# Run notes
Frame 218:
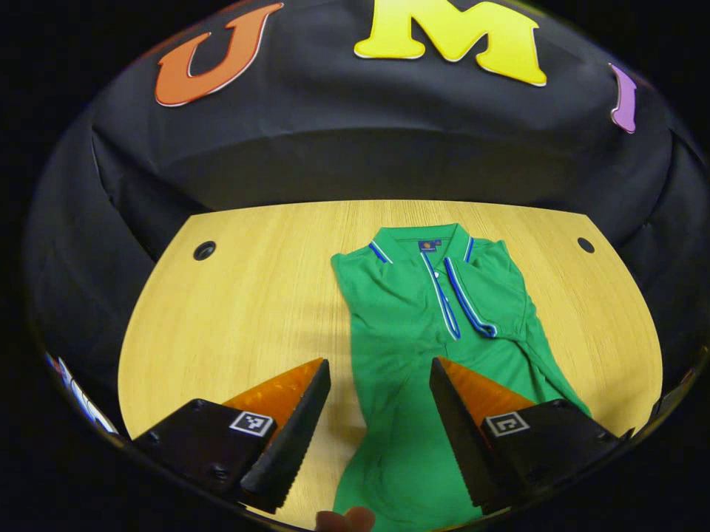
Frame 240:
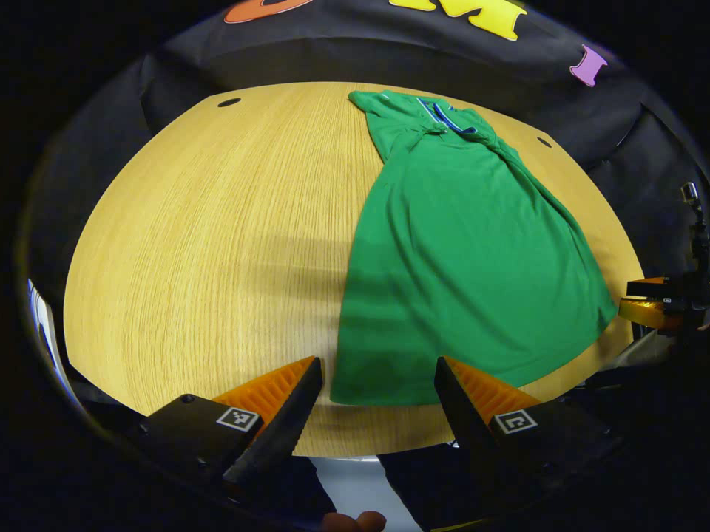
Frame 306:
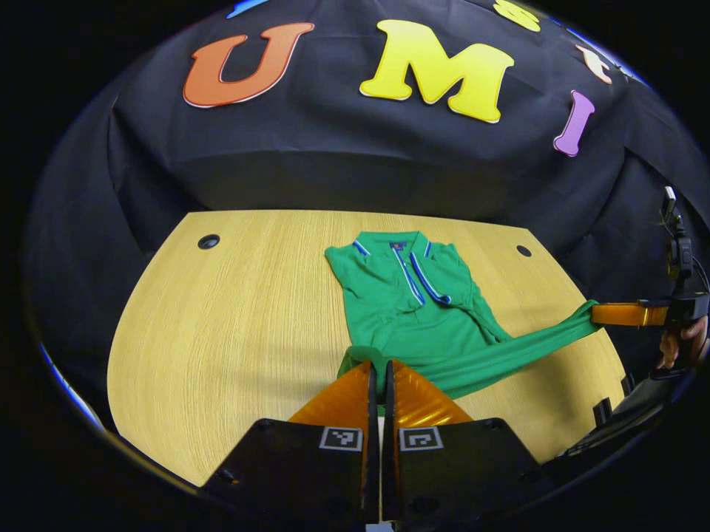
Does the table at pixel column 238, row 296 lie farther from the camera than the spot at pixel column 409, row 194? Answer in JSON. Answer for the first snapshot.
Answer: {"value": false}
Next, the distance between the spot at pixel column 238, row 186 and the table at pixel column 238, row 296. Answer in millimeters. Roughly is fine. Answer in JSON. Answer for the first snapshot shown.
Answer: {"value_mm": 272}
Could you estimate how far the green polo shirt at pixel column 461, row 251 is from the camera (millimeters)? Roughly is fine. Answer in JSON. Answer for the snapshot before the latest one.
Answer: {"value_mm": 203}
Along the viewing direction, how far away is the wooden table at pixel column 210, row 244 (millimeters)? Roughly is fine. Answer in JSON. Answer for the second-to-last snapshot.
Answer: {"value_mm": 190}
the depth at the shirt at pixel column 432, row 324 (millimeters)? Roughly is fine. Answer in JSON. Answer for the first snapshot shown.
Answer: {"value_mm": 270}
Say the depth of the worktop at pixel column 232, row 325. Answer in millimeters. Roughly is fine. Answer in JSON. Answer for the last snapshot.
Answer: {"value_mm": 331}
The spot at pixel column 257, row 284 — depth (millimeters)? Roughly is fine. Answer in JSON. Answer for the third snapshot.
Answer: {"value_mm": 404}
